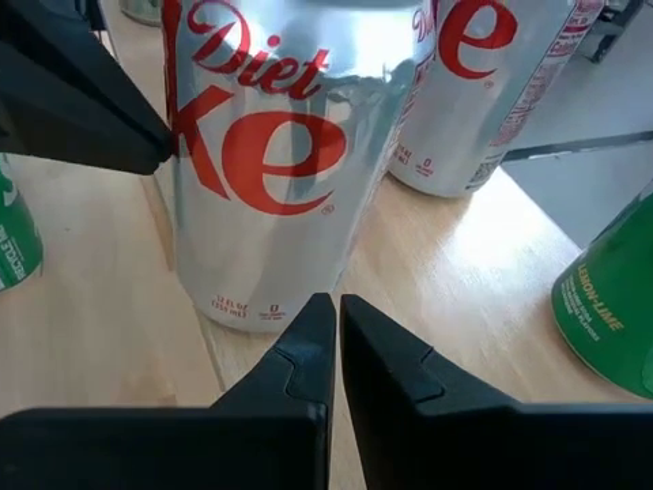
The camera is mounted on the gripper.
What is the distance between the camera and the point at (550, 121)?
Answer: Approx. 244.0 cm.
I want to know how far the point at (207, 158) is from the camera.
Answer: Approx. 10.3 cm.
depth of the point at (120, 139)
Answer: Approx. 10.3 cm.
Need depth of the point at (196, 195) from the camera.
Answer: Approx. 11.4 cm.
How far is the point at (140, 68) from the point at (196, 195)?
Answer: Approx. 19.1 cm.
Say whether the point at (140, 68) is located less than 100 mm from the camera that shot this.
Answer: No.
